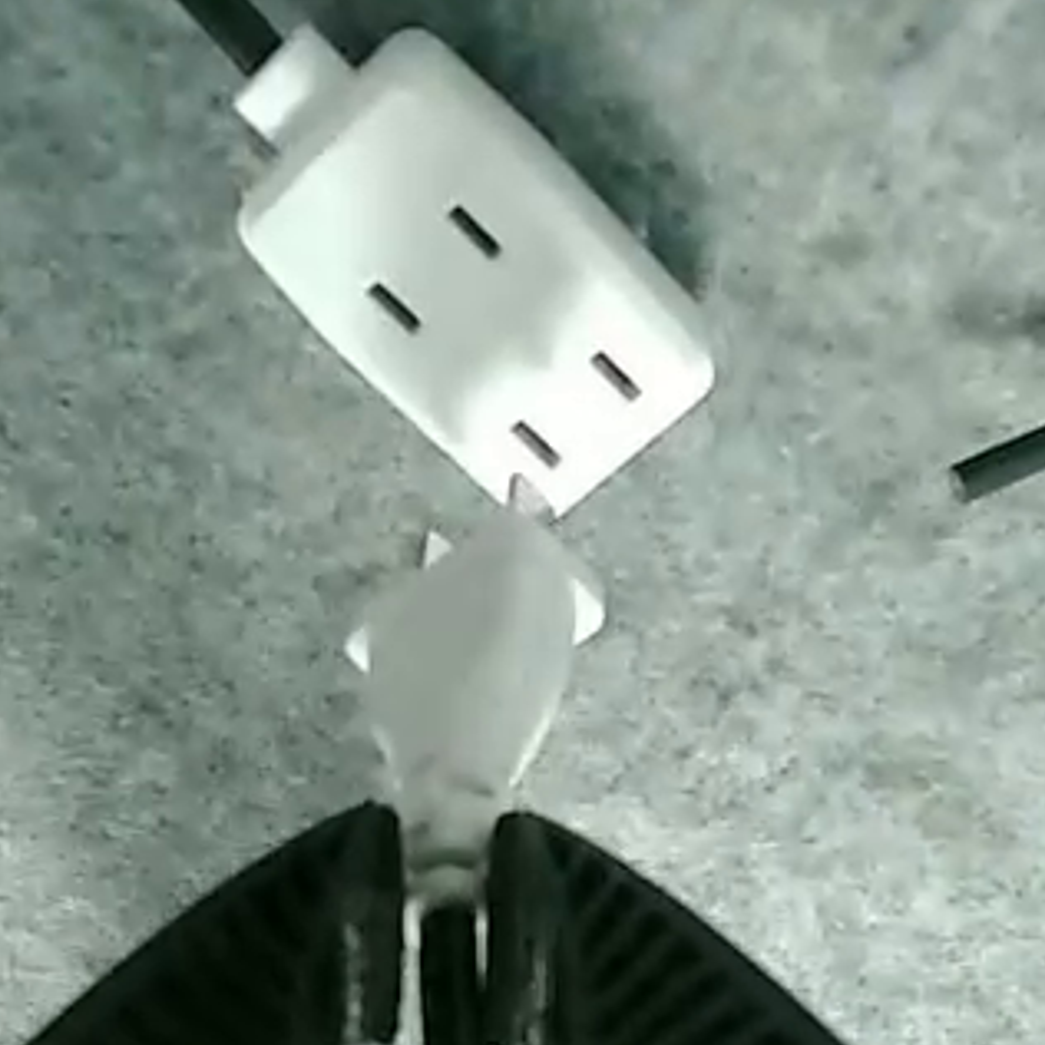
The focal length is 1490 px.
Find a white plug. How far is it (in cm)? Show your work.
Pixel: (431, 233)
Opposite edges: (263, 68), (644, 449)
Size in pixels = √((644 - 263)² + (449 - 68)²) = 539 px
Real size ≈ 5.6 cm
Distance = focal length × real size / size in pixels = 1490 × 5.6 / 539 = 15.5 cm
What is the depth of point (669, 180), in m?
0.166
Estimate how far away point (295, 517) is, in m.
0.193
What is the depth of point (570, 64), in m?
0.160
